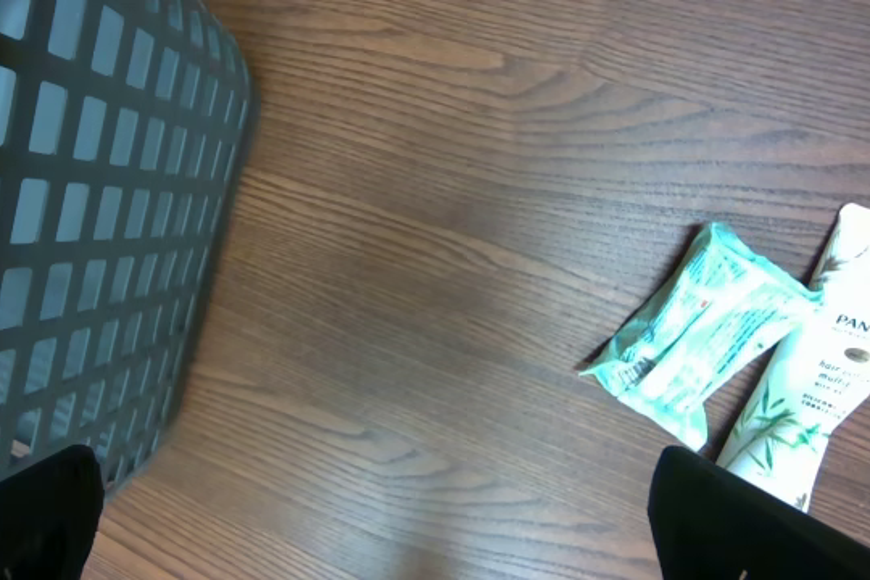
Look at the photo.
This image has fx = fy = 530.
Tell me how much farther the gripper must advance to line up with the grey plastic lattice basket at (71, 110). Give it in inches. Close to 5.5 inches.
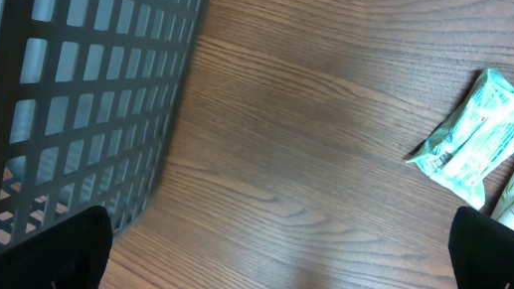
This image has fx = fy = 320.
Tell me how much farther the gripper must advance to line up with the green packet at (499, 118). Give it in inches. Close to 8.1 inches.
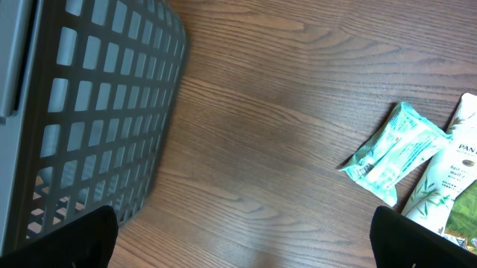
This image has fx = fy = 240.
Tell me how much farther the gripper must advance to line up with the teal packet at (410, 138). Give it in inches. Close to 7.9 inches.
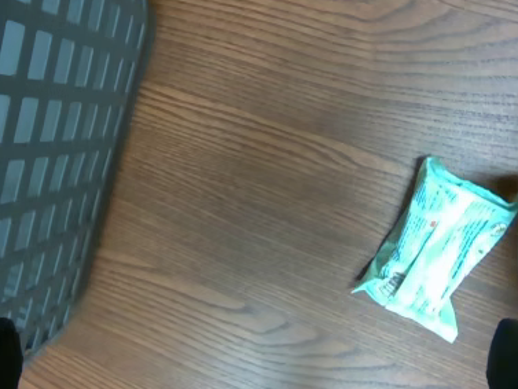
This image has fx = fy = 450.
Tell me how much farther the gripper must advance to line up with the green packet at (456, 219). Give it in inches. Close to 8.8 inches.
